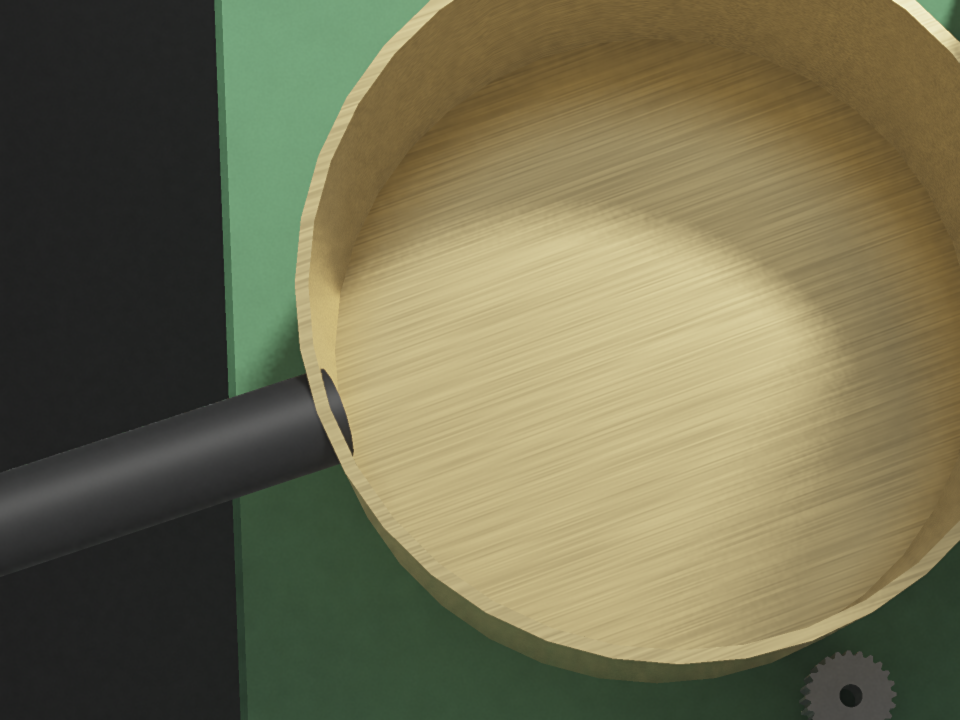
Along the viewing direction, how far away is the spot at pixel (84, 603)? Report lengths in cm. approximately 152.3 cm
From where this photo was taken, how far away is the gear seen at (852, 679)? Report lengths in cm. approximately 85.6 cm
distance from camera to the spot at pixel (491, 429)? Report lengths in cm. approximately 87.9 cm
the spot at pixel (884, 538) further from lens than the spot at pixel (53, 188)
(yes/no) no
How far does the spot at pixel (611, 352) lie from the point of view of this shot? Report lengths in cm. approximately 88.2 cm
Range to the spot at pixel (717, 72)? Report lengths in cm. approximately 89.4 cm
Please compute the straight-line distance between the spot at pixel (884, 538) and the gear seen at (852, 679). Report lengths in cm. approximately 3.9 cm
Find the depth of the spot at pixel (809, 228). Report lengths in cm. approximately 88.7 cm
